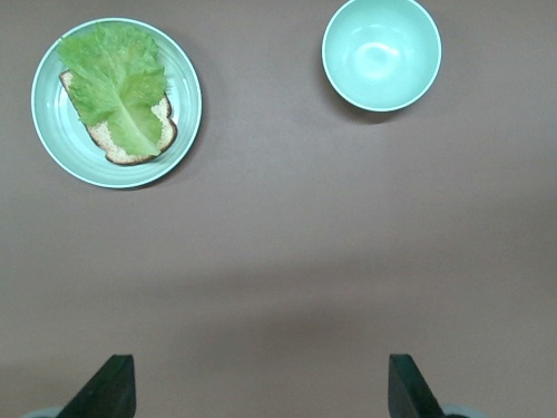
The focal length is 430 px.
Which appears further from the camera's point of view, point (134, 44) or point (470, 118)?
point (470, 118)

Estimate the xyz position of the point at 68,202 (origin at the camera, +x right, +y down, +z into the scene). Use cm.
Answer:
(-26.1, -0.9, 54.2)

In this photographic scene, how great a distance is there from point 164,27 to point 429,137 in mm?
356

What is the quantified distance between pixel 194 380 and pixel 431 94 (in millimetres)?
472

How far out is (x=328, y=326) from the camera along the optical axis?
1.815ft

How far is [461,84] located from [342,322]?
1.108 ft

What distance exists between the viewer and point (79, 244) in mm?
546

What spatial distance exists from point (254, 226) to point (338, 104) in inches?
7.29

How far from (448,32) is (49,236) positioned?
56.0 centimetres

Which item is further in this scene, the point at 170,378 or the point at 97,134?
the point at 170,378

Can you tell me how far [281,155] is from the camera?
1.766ft

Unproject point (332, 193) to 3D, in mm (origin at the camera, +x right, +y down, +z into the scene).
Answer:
(68, -20, 542)

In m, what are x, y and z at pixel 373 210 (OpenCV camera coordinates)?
(0.121, 0.001, 0.543)

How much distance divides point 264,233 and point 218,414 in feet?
0.79

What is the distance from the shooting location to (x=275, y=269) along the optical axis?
548 mm

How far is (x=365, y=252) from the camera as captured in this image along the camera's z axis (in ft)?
1.79

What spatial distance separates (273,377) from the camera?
1.831 feet

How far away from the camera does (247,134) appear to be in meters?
0.54

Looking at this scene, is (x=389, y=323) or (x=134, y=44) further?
(x=389, y=323)

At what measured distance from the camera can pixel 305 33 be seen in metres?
0.53

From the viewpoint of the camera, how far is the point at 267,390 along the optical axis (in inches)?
22.02
